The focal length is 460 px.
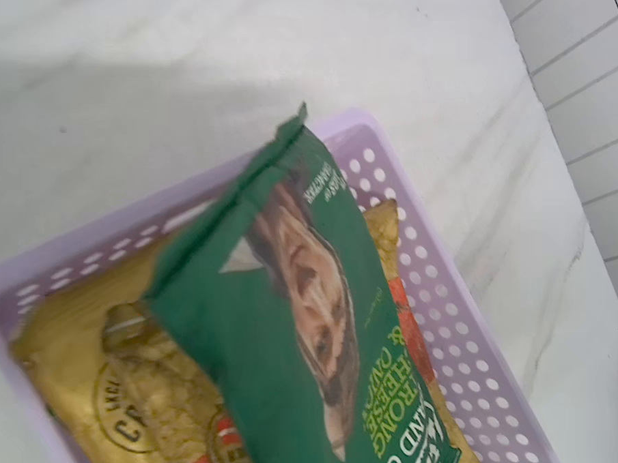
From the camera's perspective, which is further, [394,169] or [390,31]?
[390,31]

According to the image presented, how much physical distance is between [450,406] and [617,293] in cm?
46.5

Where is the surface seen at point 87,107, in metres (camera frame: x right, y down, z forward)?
(-0.142, -0.074, 0.291)

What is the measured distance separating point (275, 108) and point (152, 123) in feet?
0.352

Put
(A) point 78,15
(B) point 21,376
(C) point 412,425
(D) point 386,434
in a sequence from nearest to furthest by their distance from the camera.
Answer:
(B) point 21,376 < (D) point 386,434 < (C) point 412,425 < (A) point 78,15

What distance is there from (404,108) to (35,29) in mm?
330

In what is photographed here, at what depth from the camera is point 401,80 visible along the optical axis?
1.607 ft

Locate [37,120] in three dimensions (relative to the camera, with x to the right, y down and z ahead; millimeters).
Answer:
(-164, -62, 270)

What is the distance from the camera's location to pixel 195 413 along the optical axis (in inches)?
7.33

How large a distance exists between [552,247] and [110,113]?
20.06 inches

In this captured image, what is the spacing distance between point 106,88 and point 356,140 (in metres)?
0.169

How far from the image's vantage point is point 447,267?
1.061ft

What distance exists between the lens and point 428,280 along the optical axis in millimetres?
330

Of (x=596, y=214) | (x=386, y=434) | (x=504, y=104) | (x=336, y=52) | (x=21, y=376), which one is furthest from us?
(x=596, y=214)

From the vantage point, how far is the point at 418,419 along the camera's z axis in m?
0.268

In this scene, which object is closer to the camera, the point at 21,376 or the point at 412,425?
the point at 21,376

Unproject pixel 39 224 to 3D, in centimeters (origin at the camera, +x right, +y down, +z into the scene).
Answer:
(-15.5, -0.3, 25.3)

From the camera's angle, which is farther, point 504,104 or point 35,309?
point 504,104

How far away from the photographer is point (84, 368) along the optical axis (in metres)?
0.174

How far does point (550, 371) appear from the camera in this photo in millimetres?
502

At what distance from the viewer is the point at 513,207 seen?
21.48 inches

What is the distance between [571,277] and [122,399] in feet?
1.834

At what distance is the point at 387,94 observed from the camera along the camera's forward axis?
1.544 ft
